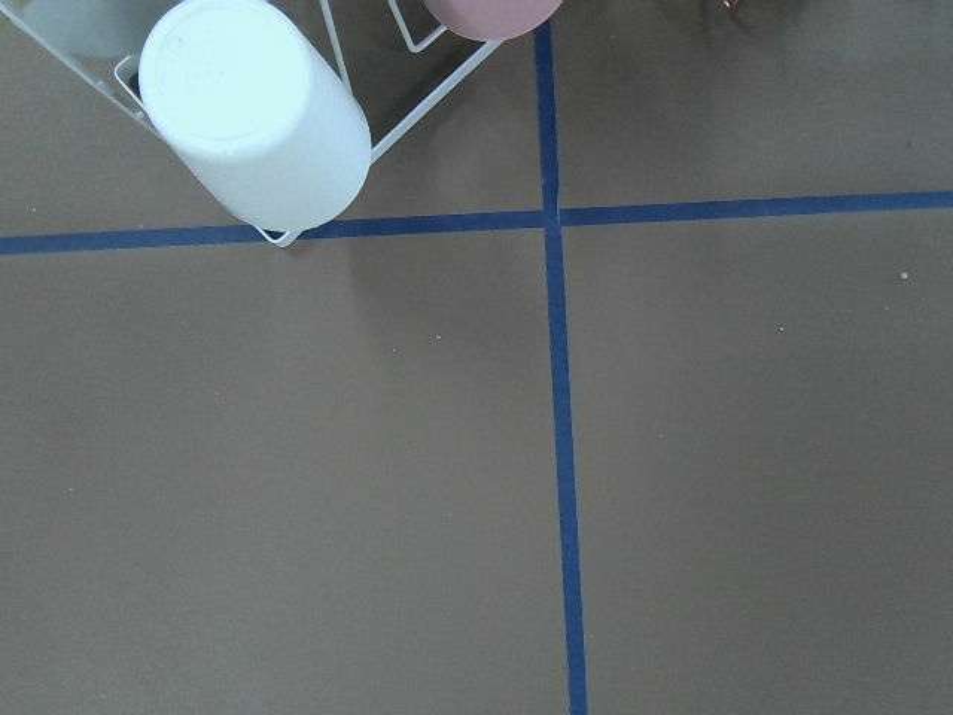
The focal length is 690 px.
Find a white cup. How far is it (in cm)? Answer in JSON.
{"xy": [256, 121], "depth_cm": 22.4}
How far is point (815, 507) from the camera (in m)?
0.386
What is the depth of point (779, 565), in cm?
38.6
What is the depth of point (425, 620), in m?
0.383
